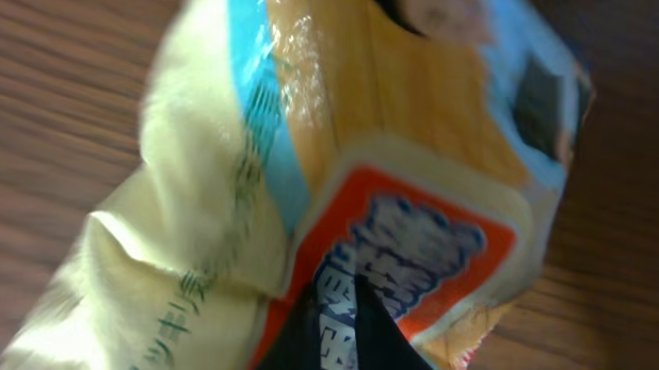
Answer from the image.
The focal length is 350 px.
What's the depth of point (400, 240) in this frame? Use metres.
0.100 m.
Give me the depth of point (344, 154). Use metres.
0.099 m.
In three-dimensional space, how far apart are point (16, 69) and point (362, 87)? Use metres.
0.110 m.
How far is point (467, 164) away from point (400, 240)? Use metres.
0.031 m.
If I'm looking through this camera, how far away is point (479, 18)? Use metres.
0.111 m.
